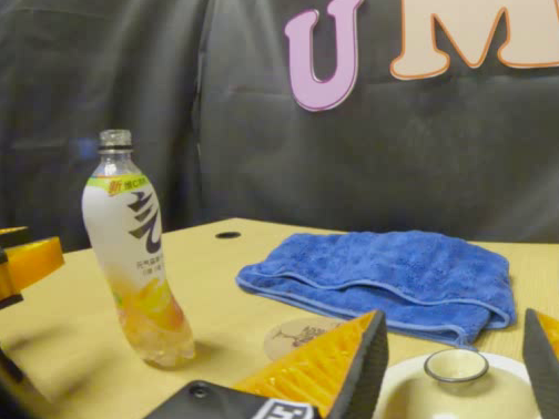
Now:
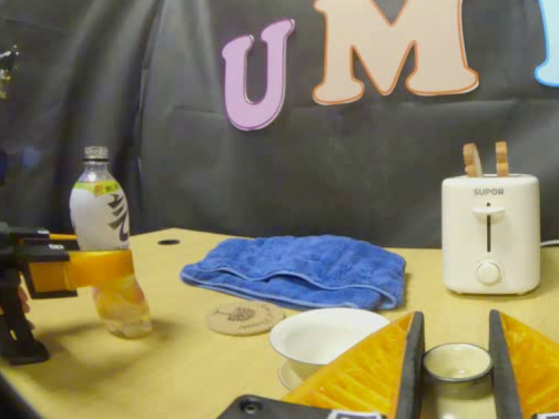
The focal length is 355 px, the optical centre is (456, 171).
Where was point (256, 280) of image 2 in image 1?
[329, 290]
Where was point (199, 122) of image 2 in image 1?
[262, 104]
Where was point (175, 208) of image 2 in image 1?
[237, 197]
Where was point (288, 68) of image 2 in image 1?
[360, 42]
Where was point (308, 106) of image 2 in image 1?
[385, 83]
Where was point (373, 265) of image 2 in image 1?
[474, 270]
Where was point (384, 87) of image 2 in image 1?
[472, 58]
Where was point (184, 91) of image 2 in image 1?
[245, 72]
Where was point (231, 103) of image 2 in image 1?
[297, 82]
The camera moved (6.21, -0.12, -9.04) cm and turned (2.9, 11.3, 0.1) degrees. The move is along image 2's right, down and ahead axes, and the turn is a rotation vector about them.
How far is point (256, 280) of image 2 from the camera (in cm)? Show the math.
Match in image 1: (329, 290)
Lens distortion: too large to triangulate
Depth ≈ 39.4 cm
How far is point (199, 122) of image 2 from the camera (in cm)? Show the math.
Match in image 1: (262, 104)
Lens distortion: too large to triangulate
Depth ≈ 83.8 cm
